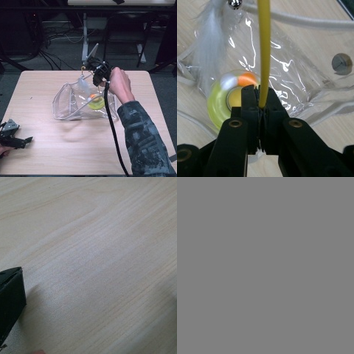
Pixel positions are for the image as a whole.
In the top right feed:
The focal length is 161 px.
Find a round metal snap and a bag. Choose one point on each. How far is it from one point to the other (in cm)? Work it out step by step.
Round metal snap: pixel (341, 63), depth ≈ 34.7 cm
Bag: pixel (296, 66), depth ≈ 33.4 cm
Offset across the image ≈ 10.4 cm
Depth offset = 34.7 − 33.4 = 1.3 cm
Total distance = √(offset across the image² + depth offset²) = √(10.4² + 1.3²) = 10.5 cm
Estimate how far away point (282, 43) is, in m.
0.332
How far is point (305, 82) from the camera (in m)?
0.334
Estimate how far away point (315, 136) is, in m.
0.063
